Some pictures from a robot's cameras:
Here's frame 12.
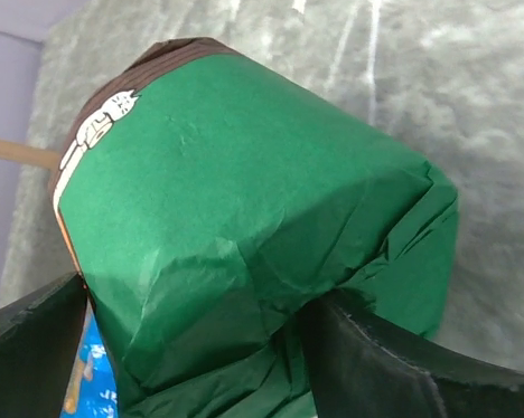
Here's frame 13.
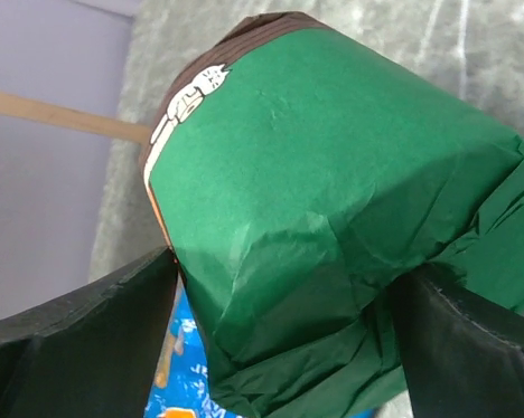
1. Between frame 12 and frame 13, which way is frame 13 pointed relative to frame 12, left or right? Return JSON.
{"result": "left"}
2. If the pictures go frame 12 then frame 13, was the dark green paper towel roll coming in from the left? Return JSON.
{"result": "yes"}
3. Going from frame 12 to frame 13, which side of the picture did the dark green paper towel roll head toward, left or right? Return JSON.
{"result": "right"}
